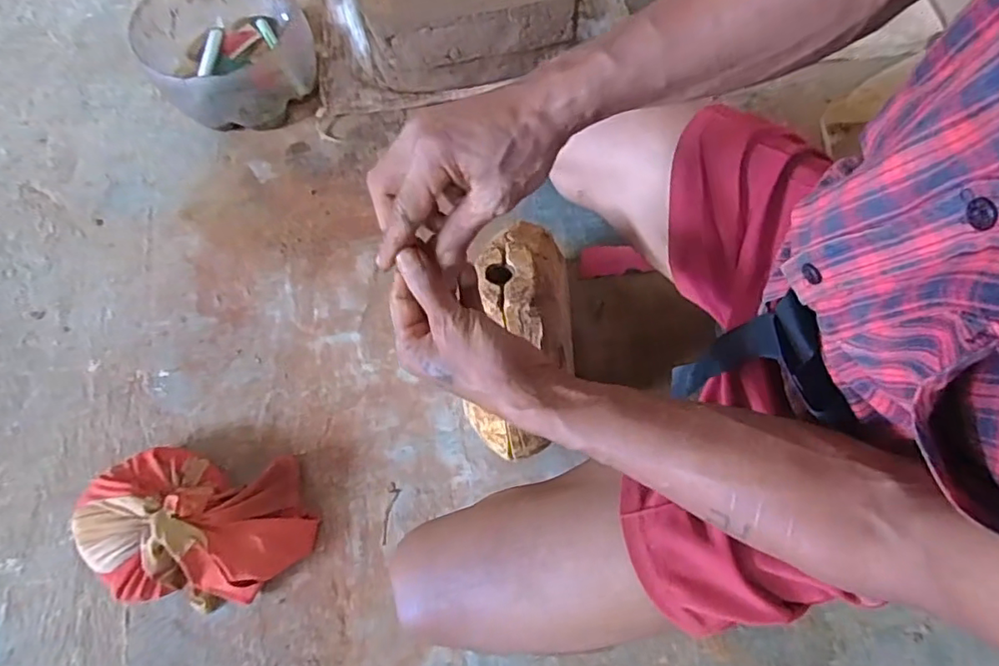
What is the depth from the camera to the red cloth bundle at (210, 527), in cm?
67.1
